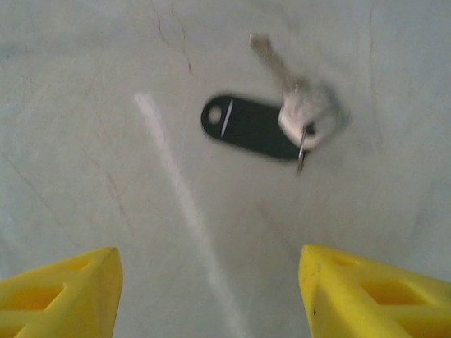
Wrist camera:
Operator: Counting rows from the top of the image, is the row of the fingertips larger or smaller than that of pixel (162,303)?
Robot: smaller
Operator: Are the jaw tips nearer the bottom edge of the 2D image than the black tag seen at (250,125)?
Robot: yes
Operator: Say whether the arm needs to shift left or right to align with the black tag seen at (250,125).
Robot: right
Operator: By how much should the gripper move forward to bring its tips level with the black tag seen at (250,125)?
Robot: 0.058 metres
